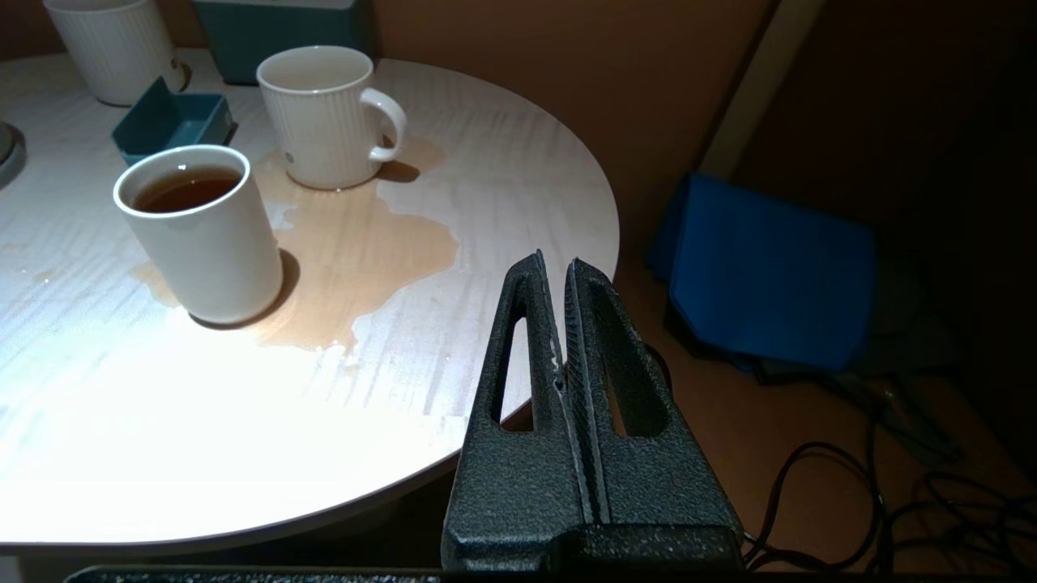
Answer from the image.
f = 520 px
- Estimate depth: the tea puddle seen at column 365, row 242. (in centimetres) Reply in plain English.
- Measured from the camera, the tea puddle seen at column 365, row 242 is 42.2 centimetres away.
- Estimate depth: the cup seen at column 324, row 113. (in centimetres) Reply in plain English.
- Measured from the camera, the cup seen at column 324, row 113 is 41.4 centimetres away.
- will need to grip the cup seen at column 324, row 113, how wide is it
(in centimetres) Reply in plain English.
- The breadth of the cup seen at column 324, row 113 is about 10.0 centimetres.
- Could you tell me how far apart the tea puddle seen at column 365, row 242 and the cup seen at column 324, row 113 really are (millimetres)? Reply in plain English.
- The segment joining the tea puddle seen at column 365, row 242 and the cup seen at column 324, row 113 has a length of 107 millimetres.
